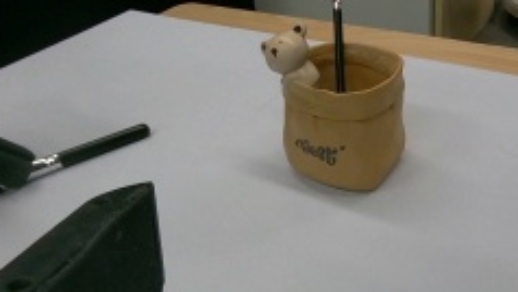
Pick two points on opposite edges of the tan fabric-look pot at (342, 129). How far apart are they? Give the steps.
Actual size ≈ 7.4 cm
Edge pixels: (286, 117), (401, 117)
Size in pixels = 401 − 286 = 115 px
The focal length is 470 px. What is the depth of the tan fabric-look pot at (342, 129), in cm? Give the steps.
Distance from the camera = focal length × actual size ÷ size in pixels = 470 × 7.4 ÷ 115 = 30.2 cm
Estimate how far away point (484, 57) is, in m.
0.488
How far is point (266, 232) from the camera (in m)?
0.299
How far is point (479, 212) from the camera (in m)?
0.292
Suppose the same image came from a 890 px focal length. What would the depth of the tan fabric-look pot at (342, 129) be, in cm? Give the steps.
Distance from the camera = focal length × actual size ÷ size in pixels = 890 × 7.4 ÷ 115 = 57.3 cm
